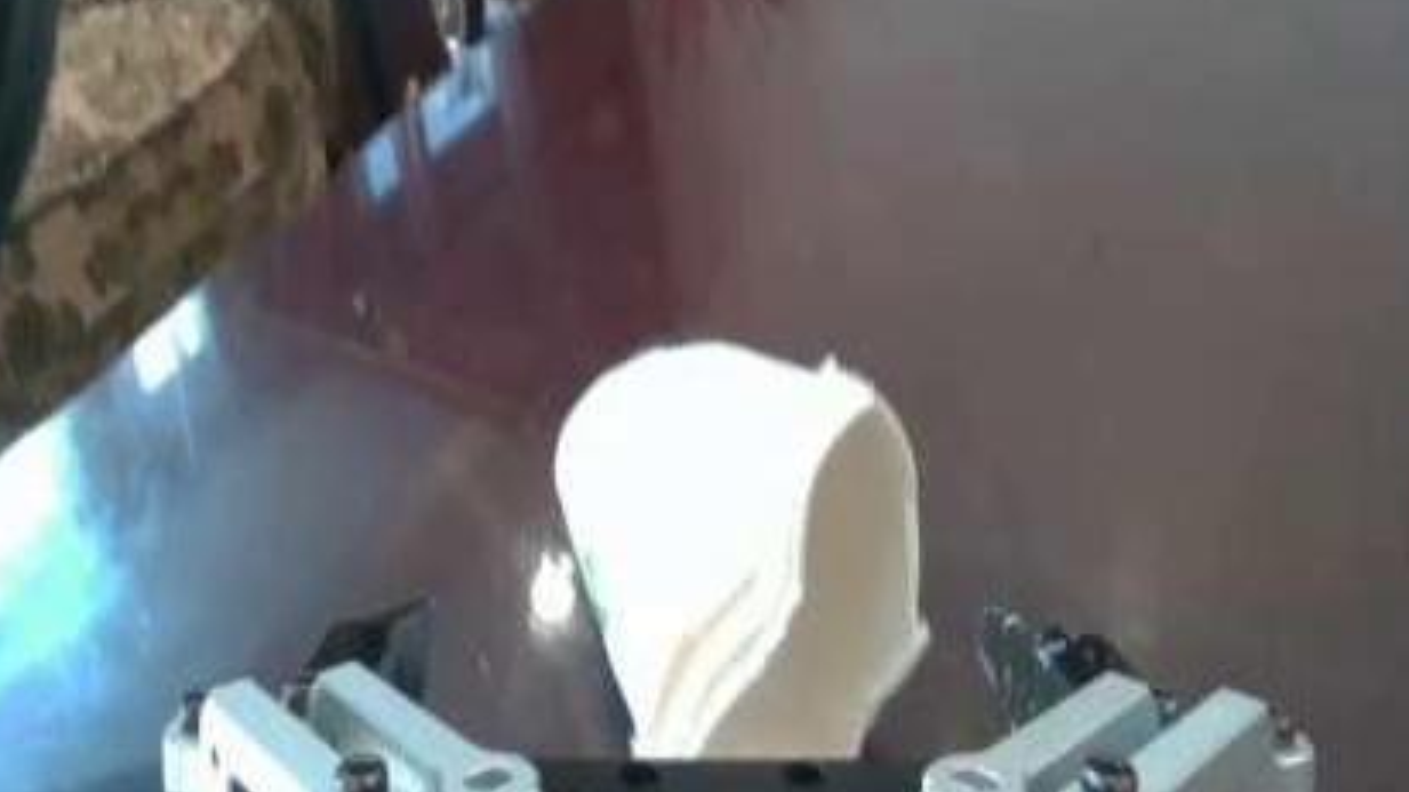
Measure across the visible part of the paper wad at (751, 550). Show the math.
Actual span ≈ 8.0 cm
Edges: (575, 562), (920, 539)
Apparent span = √((920 - 575)² + (562 - 539)²) = 346 px
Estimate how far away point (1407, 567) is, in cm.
28.5
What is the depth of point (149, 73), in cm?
90.7
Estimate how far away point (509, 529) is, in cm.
35.7
